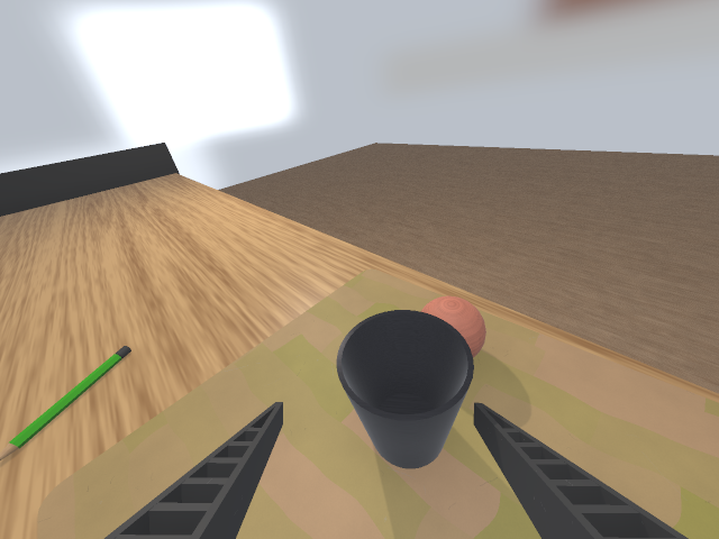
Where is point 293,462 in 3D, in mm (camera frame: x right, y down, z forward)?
(-46, 134, 194)

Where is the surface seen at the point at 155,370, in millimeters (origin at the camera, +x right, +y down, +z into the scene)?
(-206, 102, 283)

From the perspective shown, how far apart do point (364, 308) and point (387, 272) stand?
0.255ft

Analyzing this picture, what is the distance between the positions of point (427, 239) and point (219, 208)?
1572 millimetres

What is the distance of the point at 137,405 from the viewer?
250 millimetres

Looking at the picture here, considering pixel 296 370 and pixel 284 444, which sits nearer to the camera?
pixel 284 444

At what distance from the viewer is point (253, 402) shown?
23.6cm

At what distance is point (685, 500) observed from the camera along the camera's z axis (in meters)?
0.153

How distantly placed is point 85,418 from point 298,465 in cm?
20.6

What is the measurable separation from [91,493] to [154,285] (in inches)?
11.66

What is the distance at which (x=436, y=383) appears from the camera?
199 mm

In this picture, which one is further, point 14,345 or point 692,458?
point 14,345

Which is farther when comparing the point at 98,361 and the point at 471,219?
the point at 471,219

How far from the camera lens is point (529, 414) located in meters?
0.200

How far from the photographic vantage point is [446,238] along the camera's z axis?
201.6cm

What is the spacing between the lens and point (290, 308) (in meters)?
0.339

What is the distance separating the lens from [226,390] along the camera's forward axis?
25.0 cm
